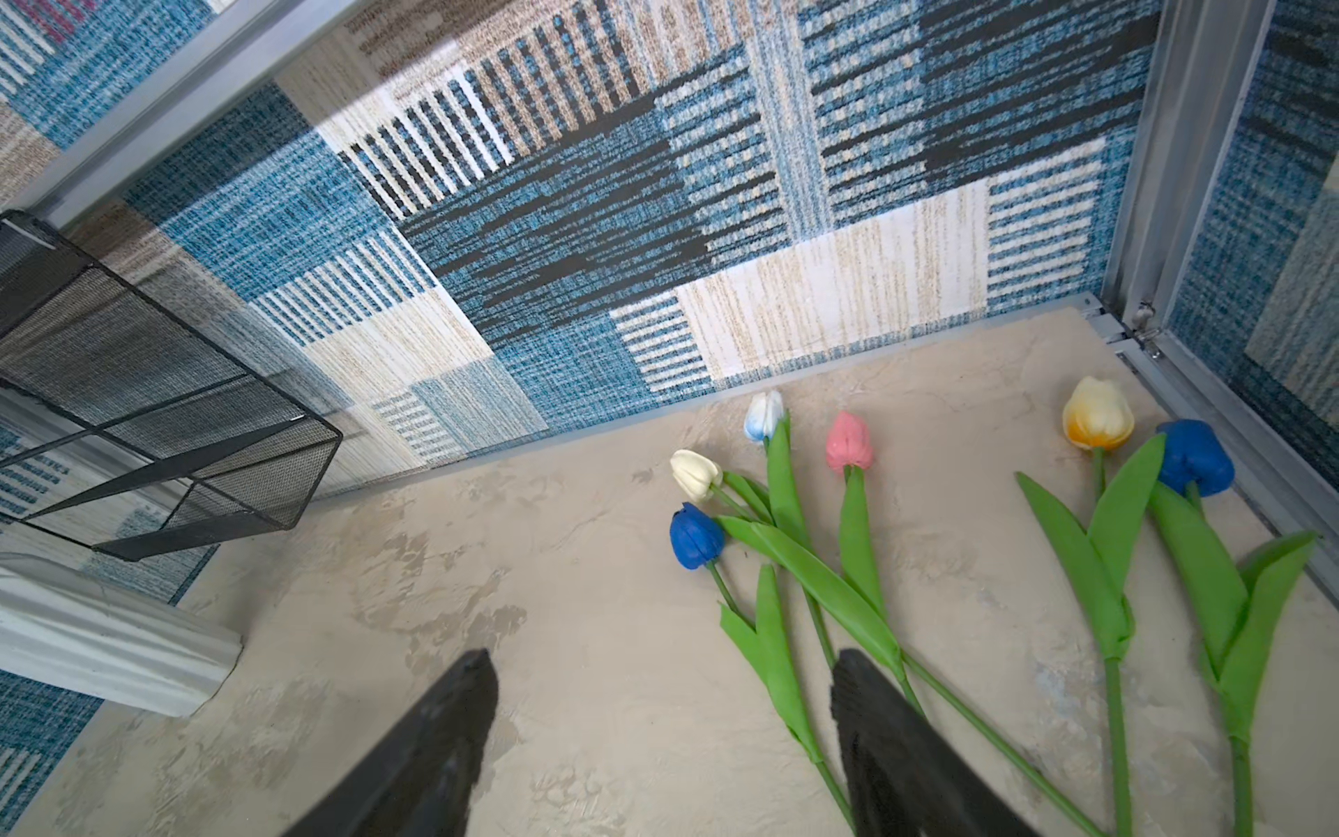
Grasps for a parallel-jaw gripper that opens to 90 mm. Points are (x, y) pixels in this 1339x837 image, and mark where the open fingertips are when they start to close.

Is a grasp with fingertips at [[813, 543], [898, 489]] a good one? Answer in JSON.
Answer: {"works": true}

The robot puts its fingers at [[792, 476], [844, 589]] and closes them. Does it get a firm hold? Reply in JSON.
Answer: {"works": false, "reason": "finger_hits_object"}

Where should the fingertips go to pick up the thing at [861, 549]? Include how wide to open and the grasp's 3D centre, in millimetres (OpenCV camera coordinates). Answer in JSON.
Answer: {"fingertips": [[821, 527], [901, 539]], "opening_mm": 51, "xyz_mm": [134, 77, 321]}

